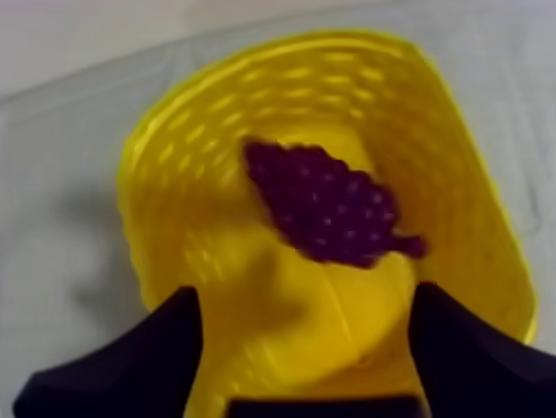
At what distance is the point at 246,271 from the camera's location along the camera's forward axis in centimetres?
32.2

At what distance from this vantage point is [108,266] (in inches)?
13.57

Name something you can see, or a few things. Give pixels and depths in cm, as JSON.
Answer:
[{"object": "yellow basket", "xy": [474, 159], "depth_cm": 20.8}]

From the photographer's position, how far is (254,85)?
0.27 m

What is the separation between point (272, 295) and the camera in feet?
1.04

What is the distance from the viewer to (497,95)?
32.3cm

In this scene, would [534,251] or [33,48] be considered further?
[33,48]

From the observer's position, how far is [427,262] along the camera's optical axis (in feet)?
0.94

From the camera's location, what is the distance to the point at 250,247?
12.80 inches

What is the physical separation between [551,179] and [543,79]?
9.4 cm

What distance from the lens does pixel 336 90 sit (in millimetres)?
288

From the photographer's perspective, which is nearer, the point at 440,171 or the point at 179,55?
the point at 440,171

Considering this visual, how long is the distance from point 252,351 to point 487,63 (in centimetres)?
30.8

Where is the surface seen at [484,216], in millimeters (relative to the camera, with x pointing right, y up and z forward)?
(110, -4, 211)

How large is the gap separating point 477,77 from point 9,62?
1.462 ft

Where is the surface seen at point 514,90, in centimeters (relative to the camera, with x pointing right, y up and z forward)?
(20.4, 10.3, 32.1)

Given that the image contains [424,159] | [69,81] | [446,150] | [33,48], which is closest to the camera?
[446,150]

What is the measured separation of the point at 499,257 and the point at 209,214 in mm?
205
